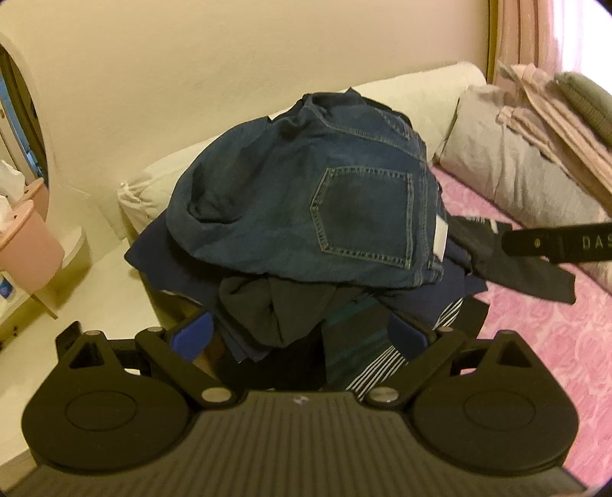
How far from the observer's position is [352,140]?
0.42 m

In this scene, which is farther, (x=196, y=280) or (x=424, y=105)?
(x=424, y=105)

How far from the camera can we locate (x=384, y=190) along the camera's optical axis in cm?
41.3

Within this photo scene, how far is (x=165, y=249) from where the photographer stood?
0.44m

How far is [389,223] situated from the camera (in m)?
0.41

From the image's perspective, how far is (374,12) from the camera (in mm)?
561

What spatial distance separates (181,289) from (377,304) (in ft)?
1.03

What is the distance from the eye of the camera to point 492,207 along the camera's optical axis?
65.5 centimetres

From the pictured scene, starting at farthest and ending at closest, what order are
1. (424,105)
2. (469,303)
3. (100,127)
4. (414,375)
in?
(424,105) > (469,303) > (100,127) > (414,375)

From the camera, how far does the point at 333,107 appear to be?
0.43 metres

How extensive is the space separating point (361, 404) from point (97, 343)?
0.08m

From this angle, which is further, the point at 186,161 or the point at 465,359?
the point at 186,161

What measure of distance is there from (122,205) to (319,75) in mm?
523

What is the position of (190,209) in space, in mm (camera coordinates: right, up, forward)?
(-163, 52, 395)

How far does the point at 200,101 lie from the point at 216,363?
0.51m

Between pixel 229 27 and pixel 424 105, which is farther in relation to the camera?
pixel 424 105

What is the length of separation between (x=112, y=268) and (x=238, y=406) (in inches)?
22.97

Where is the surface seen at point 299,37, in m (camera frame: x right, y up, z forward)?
(-0.005, 0.462, 0.515)

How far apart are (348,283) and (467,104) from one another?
70.2 cm

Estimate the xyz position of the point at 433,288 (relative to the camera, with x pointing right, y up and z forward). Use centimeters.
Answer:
(22.2, -7.3, 44.6)

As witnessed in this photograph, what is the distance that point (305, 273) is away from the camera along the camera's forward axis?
404 millimetres

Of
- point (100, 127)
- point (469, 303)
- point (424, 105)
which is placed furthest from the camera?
point (424, 105)

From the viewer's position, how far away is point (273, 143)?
397mm
